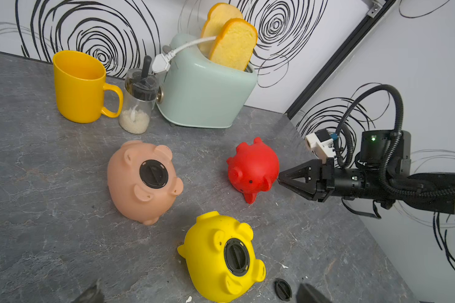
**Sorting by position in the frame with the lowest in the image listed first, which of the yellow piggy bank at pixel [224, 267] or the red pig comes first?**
the yellow piggy bank

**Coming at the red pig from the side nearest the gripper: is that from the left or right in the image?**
left

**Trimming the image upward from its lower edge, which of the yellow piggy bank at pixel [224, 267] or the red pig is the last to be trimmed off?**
the red pig

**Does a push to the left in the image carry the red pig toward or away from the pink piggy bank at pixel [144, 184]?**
toward

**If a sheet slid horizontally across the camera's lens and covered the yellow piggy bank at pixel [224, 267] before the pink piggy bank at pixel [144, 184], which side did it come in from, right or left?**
right

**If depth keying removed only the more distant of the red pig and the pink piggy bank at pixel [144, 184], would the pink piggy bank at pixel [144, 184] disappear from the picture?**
no

